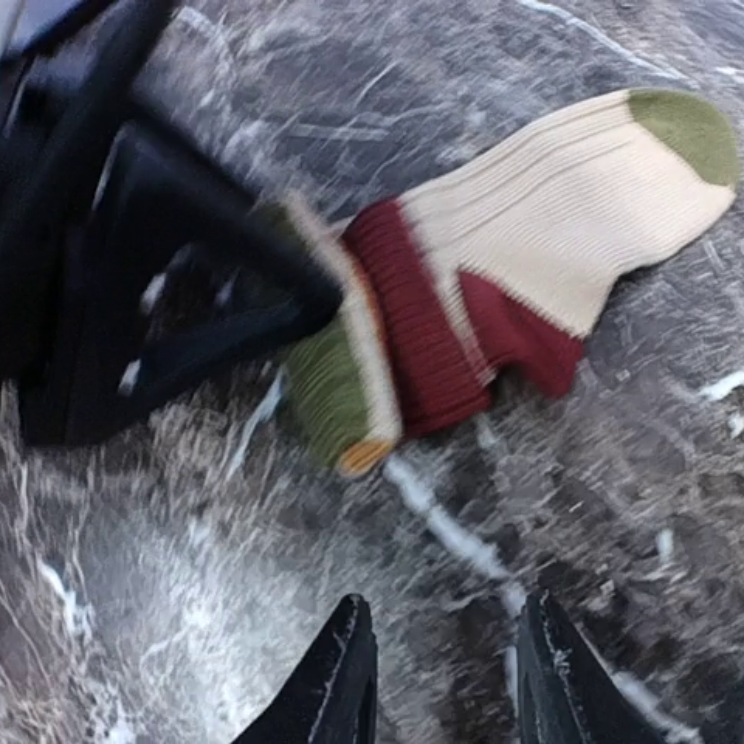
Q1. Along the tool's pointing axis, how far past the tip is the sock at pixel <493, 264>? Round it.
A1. 11 centimeters

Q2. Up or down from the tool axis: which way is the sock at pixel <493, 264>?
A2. up

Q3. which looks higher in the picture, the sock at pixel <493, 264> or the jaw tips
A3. the sock at pixel <493, 264>

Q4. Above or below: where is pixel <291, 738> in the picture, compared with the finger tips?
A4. below

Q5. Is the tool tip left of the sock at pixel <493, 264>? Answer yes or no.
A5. yes

